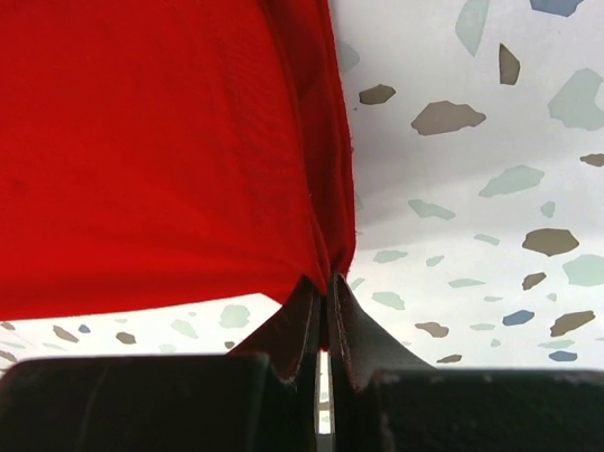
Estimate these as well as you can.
The point at (304, 171) is it farther from camera than the point at (406, 256)?
no
The point at (205, 241) is it farther from camera than the point at (523, 170)?
yes
The point at (217, 257) is it farther from camera than the point at (533, 418)?
yes
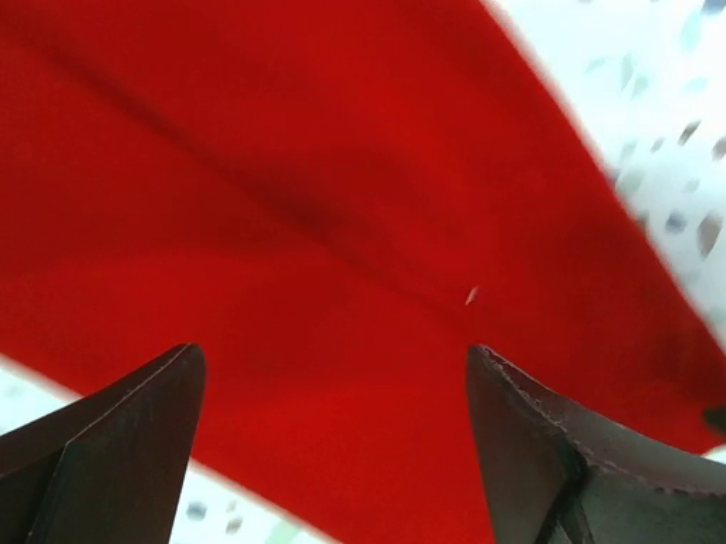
The point at (142, 455) is it farther from camera than the point at (557, 81)?
no
The point at (192, 223) is it farther from camera than the point at (77, 541)?
yes
The point at (34, 283) is it farther from camera than the point at (78, 404)?
yes
